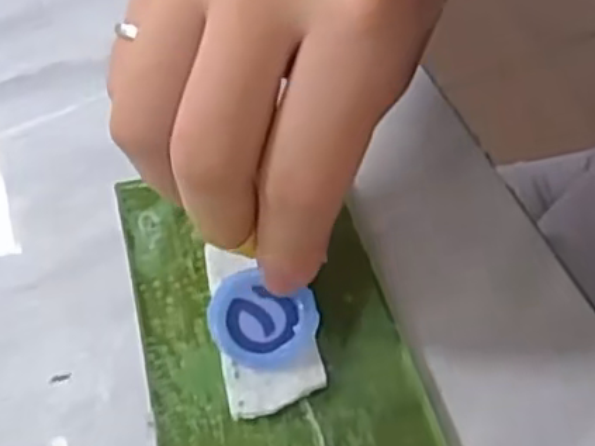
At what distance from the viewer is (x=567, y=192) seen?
445mm

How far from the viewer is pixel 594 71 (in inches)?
49.61

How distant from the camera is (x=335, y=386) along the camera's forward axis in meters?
0.21

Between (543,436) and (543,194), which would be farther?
(543,194)

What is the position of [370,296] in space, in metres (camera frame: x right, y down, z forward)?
(0.019, 0.019, 0.226)

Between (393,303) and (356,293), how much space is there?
0.035 feet

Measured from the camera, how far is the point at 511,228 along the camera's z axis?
0.807 ft

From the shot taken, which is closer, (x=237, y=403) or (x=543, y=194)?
(x=237, y=403)

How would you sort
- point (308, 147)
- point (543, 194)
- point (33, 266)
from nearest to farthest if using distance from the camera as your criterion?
point (308, 147), point (33, 266), point (543, 194)

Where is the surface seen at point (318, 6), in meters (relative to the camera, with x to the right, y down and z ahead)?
(0.004, -0.042, 0.158)

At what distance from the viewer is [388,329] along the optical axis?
0.732ft

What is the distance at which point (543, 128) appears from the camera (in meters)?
1.28

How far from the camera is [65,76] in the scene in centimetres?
26.7

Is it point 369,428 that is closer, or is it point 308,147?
point 308,147

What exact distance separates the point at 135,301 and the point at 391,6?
0.11m

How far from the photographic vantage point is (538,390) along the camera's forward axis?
22.1 cm

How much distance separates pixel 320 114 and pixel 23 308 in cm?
11.1

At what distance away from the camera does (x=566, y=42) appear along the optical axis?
1238mm

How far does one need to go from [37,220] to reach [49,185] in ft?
0.04

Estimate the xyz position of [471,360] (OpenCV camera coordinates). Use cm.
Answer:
(4.5, 3.6, 22.4)

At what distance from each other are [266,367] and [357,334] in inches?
1.02

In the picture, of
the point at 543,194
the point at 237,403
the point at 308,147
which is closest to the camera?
the point at 308,147

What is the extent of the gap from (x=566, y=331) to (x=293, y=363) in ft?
0.25
